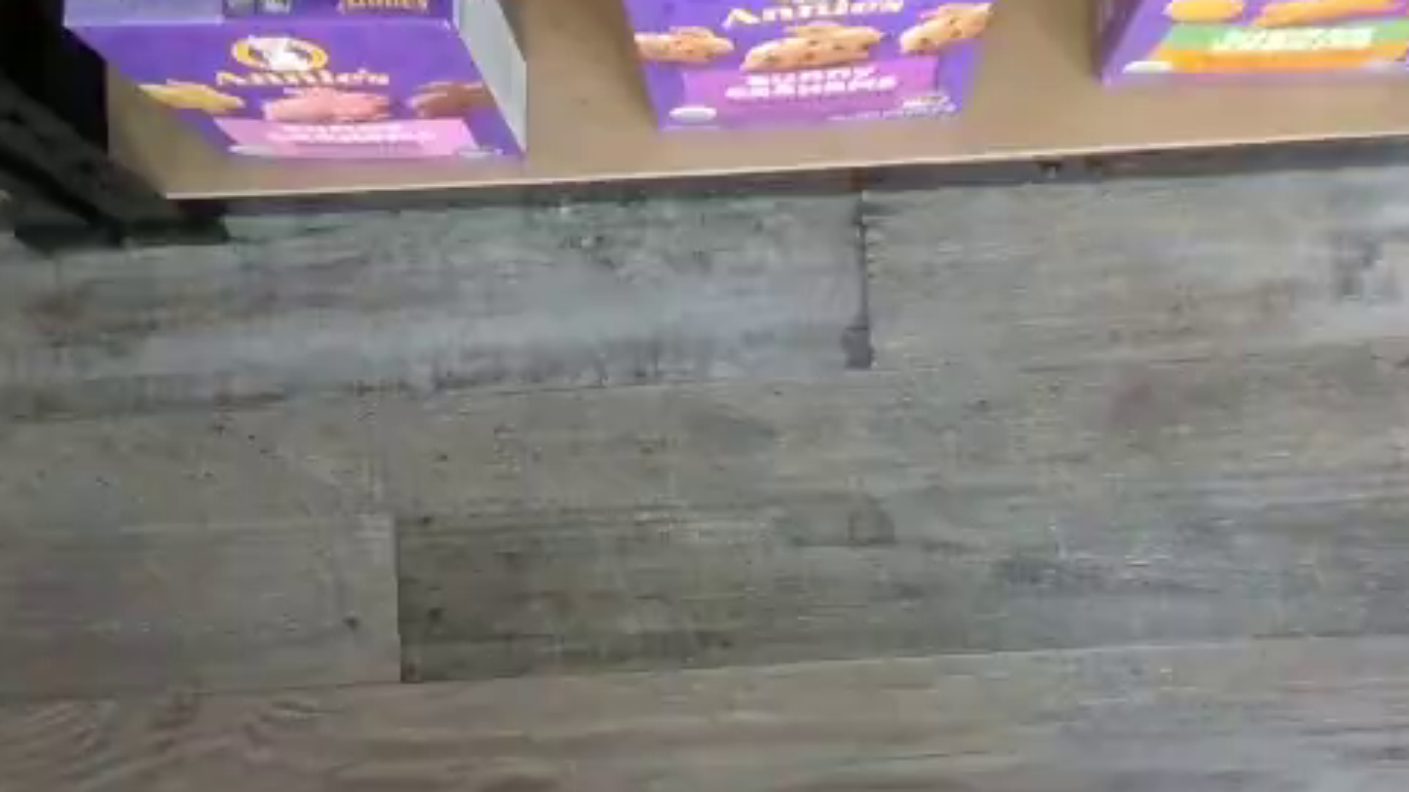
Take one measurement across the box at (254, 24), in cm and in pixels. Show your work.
True span ≈ 17.2 cm
Edges: (68, 24), (507, 24)
Span in the image = 507 − 68 = 439 px
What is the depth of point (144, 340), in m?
0.894
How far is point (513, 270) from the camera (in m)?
0.882
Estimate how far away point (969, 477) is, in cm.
85.5
